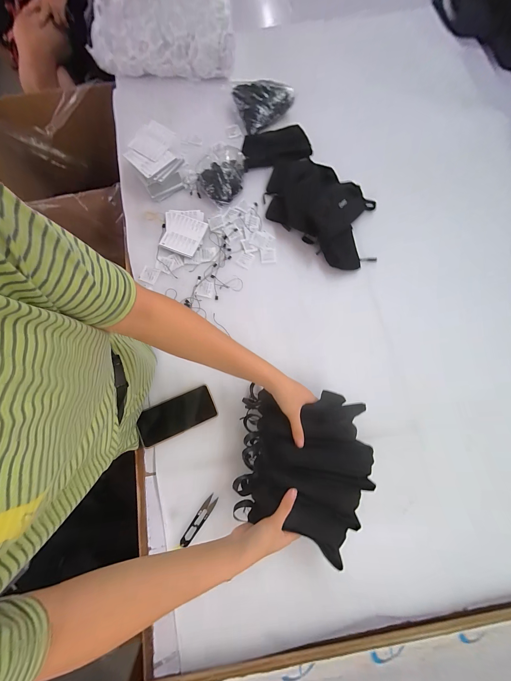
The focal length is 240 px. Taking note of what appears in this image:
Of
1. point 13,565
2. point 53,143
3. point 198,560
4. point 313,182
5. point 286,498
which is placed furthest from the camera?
point 53,143

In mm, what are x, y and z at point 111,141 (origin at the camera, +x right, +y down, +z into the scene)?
(-642, -885, 1087)

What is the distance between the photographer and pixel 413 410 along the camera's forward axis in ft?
1.873

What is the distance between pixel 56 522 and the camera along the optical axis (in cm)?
26.5

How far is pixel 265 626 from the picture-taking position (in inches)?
17.77

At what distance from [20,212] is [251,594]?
2.263 feet

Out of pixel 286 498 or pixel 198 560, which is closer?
pixel 198 560

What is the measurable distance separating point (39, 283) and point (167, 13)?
92.3 centimetres

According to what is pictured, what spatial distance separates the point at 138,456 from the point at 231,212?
63.3 cm

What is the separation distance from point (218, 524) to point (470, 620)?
0.472 m

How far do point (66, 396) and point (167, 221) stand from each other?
0.534 meters

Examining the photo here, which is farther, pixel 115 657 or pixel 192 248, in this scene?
pixel 115 657

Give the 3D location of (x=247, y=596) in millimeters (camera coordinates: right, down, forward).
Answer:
(-15, 506, 482)

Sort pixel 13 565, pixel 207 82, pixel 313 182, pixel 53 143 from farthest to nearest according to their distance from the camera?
pixel 53 143
pixel 207 82
pixel 313 182
pixel 13 565

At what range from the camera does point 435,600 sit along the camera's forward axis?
46.2 centimetres

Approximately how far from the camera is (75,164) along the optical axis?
1.220m

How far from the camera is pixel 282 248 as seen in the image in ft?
2.071

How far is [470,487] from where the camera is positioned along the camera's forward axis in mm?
512

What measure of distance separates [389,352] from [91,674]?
194.5 cm

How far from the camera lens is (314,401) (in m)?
0.450

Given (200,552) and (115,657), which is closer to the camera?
(200,552)

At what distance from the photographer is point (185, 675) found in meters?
0.419

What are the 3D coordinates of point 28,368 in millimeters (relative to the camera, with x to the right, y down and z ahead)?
(-179, 22, 193)
